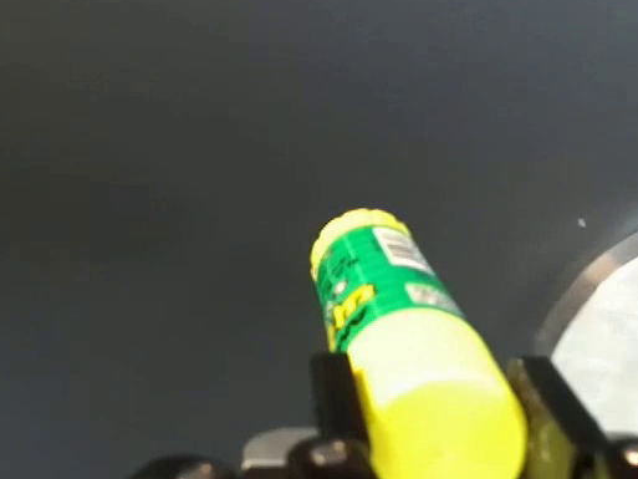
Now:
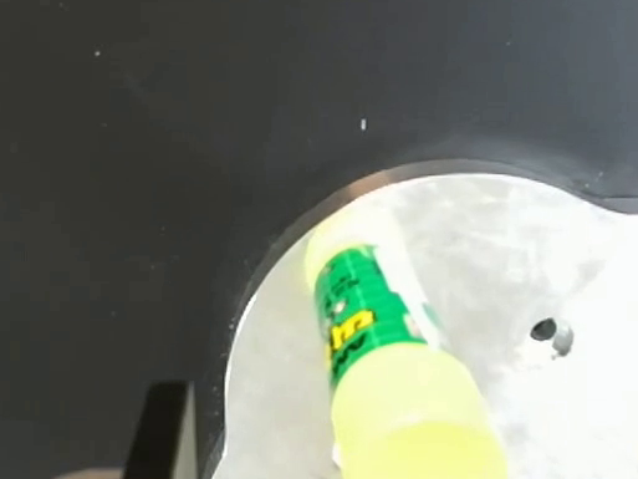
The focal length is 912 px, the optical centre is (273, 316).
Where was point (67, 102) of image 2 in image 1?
hidden
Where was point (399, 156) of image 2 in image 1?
[613, 236]
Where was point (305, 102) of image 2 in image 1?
[526, 223]
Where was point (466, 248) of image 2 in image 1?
out of view
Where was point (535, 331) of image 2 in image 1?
out of view
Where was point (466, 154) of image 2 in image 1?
out of view
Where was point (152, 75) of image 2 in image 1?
hidden
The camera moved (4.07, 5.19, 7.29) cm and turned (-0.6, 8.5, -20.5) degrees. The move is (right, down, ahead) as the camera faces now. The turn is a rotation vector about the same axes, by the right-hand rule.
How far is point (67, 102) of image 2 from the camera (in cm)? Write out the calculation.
In image 1: hidden, so can't triangulate
Estimated depth ≈ 27.1 cm
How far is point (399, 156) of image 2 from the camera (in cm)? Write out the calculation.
In image 1: (613, 236)
Lens distortion: small
Without the rotation = (613, 236) rotated by (0.6, -8.5, 20.5) degrees = (476, 326)
Parallax in y = 326 - 156 = 170 px
Pixels from centre = 326 - 316 = 10 px
Depth = (focal length × move down - pixels from centre × move ahead) / parallax = (912 × 5.19 - 10 × 7.29) / 170 = (4733.28 - 72.9) / 170 = 4660.38 / 170 = 27.4 cm
